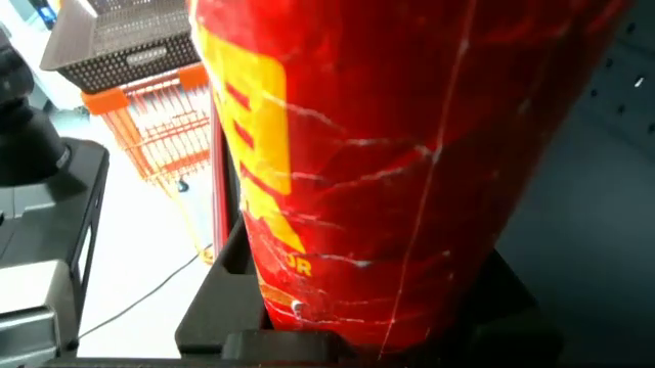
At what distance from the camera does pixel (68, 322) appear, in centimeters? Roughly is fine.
I'd say 35 cm.

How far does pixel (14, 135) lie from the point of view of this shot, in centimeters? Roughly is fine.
38 cm from the camera.

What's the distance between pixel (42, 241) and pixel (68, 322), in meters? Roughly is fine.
About 0.10 m apart.

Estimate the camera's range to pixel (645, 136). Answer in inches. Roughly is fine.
Somewhere near 11 in.

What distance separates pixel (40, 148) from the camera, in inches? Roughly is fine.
The camera is 16 in from pixel (40, 148).

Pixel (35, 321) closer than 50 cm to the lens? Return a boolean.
true

